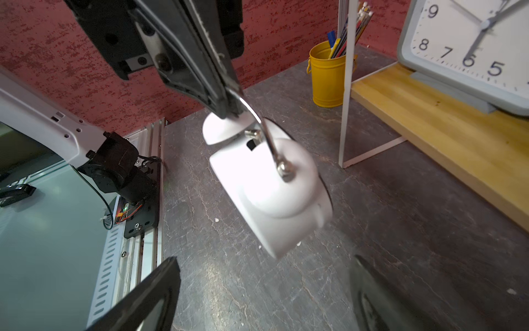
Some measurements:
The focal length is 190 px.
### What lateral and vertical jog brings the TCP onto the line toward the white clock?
193 mm to the right, then 104 mm up

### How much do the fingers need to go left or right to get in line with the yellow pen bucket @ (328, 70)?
144 mm to the right

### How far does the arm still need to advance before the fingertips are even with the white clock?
~146 mm

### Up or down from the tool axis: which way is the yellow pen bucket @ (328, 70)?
up

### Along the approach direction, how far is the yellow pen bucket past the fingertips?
~391 mm

